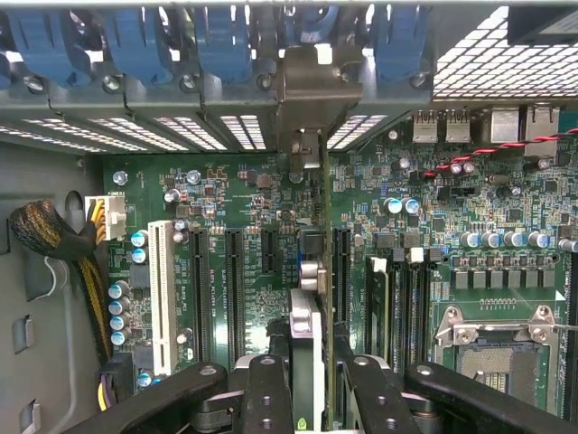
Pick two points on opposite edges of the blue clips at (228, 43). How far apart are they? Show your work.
Real span ≈ 1.2 cm
Edges: (198, 47), (248, 42)
Apparent span = √((248 − 198)² + (47 − 42)²) = 50 px
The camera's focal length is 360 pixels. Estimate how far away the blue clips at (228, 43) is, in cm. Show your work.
Distance = focal length × real span ÷ apparent span = 360 × 1.2 ÷ 50 = 8.6 cm
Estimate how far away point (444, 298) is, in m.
0.211
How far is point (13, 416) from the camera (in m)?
0.144
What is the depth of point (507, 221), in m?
0.209
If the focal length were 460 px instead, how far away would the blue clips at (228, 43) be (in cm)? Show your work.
Distance = focal length × real span ÷ apparent span = 460 × 1.2 ÷ 50 = 11.0 cm
